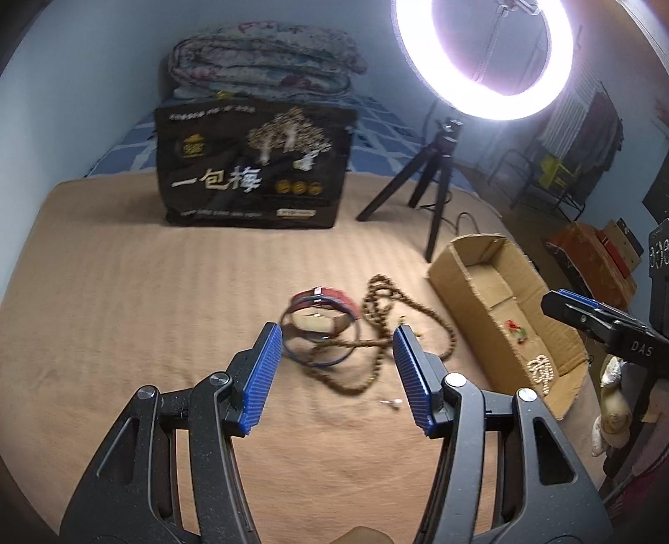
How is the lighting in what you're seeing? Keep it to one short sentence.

A ring light glows bright white at the top while the room behind it is dim.

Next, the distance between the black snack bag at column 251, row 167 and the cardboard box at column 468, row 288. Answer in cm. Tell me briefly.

Roughly 28.8 cm in a straight line.

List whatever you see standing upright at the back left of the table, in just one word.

Bag

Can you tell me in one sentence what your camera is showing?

My two black gripper fingers with blue pads are over a brown-covered table holding a braided cord, some bands, a black bag, an open cardboard box with jewelry and a ring light on a tripod, with a bed behind.

